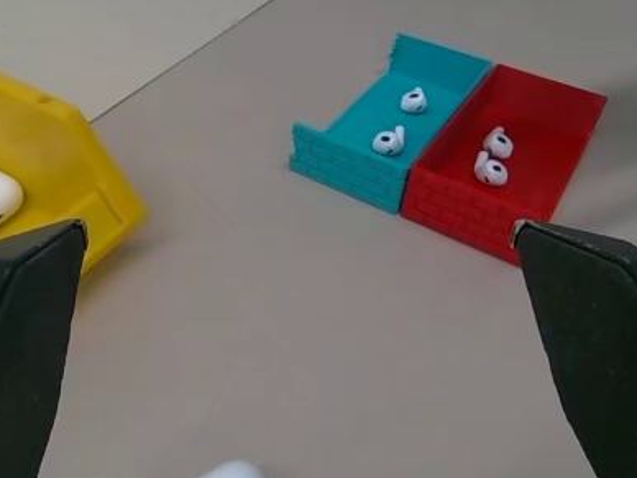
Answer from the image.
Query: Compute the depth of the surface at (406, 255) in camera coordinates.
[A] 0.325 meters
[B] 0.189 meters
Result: [A]
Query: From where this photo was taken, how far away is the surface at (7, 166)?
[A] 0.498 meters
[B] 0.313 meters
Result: [B]
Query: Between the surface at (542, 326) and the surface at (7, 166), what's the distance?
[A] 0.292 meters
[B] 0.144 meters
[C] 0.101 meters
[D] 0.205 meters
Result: [A]
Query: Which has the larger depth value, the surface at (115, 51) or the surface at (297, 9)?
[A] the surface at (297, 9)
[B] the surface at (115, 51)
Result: [A]
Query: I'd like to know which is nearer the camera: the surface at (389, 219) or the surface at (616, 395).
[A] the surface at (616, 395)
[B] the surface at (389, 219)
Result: [A]
